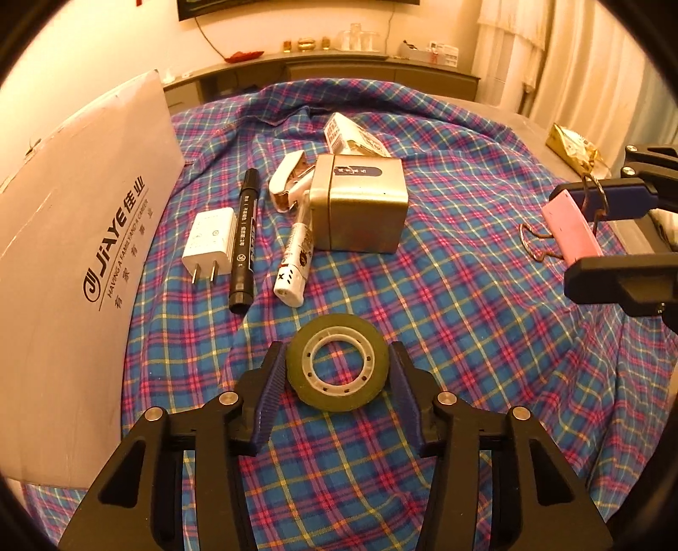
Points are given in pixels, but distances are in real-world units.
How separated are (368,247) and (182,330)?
0.122 metres

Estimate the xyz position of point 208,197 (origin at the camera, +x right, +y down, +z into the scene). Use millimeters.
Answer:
(-112, -74, 204)

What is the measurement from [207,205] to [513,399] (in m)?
0.248

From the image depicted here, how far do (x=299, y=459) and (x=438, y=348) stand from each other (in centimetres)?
8.8

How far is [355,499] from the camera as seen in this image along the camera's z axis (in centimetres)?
8.3

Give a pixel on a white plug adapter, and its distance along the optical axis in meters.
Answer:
(207, 237), 0.146 meters

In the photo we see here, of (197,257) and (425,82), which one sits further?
(425,82)

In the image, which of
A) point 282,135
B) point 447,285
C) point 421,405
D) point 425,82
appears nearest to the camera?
point 421,405

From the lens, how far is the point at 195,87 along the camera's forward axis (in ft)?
3.107

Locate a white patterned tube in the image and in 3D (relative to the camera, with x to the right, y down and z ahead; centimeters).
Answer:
(294, 262), at (-2.2, -1.0, 13.8)

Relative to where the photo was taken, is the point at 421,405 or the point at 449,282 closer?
the point at 421,405

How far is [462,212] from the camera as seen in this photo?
19.0 centimetres

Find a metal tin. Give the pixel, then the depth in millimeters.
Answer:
(359,207), 130 millimeters

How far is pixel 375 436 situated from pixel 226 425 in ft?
0.230

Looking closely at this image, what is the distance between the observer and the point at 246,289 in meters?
0.138

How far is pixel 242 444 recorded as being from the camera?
0.062 meters

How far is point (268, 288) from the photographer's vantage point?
13.6cm

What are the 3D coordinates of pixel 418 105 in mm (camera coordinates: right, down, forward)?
(101, -212, 253)

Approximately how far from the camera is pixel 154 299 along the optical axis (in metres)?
0.144

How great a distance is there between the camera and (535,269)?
0.154 metres

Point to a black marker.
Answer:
(243, 233)

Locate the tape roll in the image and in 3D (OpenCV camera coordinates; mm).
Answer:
(337, 369), at (1, 43, 122)
